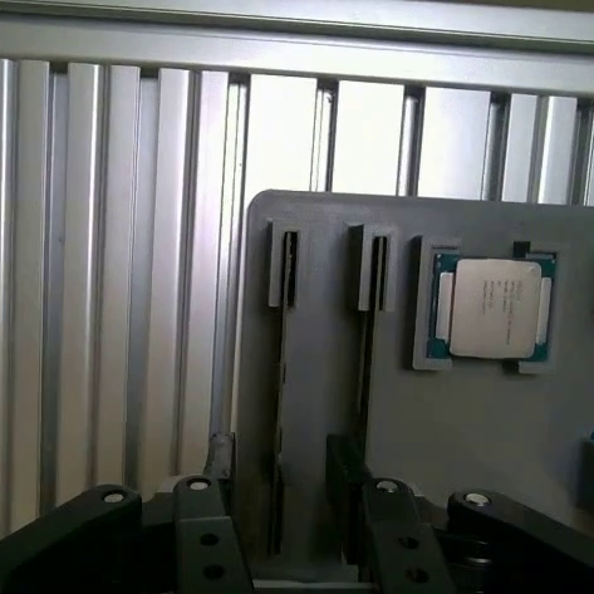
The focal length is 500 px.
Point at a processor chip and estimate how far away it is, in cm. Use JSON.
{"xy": [497, 291], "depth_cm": 20.9}
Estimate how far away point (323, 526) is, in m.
0.227
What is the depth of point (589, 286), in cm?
22.3
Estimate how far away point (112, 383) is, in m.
0.225
